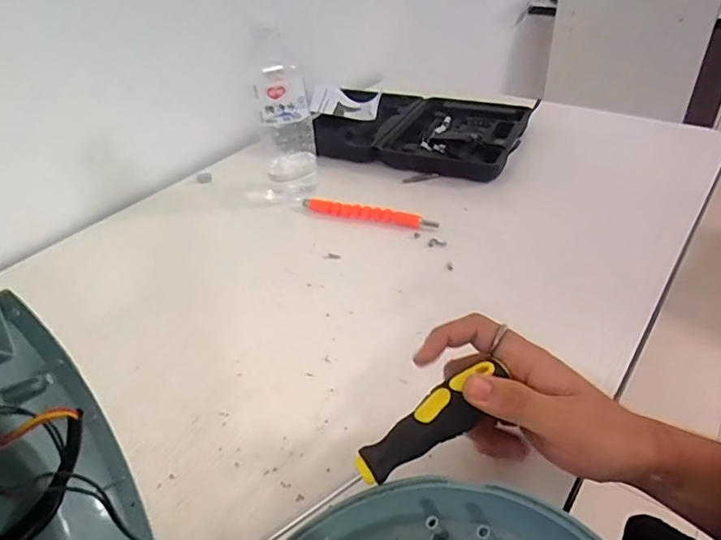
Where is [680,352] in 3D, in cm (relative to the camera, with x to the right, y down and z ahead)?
(91.0, 23.4, 146.7)

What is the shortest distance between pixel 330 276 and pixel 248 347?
0.114 metres

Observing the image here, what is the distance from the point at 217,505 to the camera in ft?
1.125

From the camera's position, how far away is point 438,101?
2.523 ft

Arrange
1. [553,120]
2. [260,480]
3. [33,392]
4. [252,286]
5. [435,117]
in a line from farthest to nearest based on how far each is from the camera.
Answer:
1. [553,120]
2. [435,117]
3. [252,286]
4. [260,480]
5. [33,392]

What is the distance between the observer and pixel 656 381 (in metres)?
1.488

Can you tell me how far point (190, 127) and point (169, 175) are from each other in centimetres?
7.4

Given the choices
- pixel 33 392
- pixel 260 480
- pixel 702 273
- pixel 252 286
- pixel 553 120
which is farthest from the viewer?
pixel 702 273

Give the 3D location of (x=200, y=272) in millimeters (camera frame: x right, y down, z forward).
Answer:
(-169, 3, 548)

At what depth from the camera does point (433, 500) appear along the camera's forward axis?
0.920 ft

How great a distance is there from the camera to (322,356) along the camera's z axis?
442 mm

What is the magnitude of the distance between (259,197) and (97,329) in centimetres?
25.5

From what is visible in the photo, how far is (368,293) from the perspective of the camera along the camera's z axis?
0.497 meters

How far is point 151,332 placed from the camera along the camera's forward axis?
47.9 cm

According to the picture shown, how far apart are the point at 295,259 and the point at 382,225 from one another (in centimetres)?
10.6

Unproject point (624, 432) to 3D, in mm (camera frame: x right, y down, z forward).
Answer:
(153, 94, 298)

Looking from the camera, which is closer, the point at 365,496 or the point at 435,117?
the point at 365,496

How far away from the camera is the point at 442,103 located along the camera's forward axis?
0.765 m

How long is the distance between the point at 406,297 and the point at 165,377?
0.739ft

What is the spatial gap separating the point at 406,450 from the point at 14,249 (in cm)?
55.5

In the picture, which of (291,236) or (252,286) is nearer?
(252,286)

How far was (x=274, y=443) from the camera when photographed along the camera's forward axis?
0.378 m

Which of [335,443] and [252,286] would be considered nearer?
[335,443]
